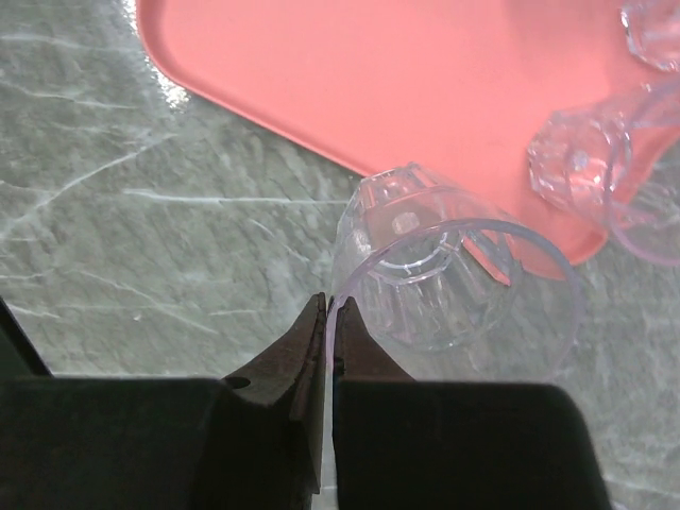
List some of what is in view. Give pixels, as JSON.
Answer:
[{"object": "clear glass", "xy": [457, 287]}]

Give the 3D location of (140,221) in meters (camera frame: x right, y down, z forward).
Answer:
(-0.128, -0.019, 0.257)

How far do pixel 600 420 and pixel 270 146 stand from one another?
0.328 m

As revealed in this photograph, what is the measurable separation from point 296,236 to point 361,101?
91mm

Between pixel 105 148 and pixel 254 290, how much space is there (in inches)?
4.83

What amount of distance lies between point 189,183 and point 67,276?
0.335ft

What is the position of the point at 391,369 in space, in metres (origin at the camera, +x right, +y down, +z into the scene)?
(0.008, 0.023, 0.082)

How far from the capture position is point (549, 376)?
0.992ft

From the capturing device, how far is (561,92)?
0.819 ft

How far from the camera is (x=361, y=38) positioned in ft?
0.765

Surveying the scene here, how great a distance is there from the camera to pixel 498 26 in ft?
0.776

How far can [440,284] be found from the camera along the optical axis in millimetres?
254

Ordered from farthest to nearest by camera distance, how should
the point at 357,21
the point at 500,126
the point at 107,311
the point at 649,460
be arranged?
the point at 649,460
the point at 107,311
the point at 500,126
the point at 357,21

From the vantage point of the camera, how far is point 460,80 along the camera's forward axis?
244mm

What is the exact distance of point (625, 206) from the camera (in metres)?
0.273

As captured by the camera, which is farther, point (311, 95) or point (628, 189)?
point (628, 189)

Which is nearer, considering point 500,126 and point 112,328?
point 500,126

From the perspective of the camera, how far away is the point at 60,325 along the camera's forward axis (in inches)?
10.80
